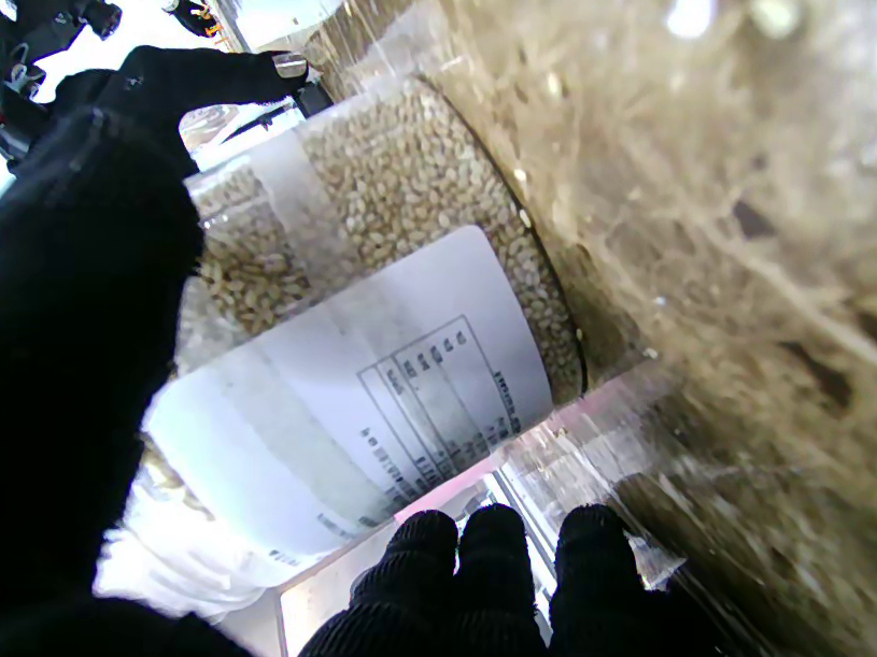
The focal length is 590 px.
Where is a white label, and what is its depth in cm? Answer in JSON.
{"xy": [369, 398], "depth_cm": 9.6}
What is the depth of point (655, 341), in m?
0.080
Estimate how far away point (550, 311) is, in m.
0.102
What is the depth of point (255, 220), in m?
0.094
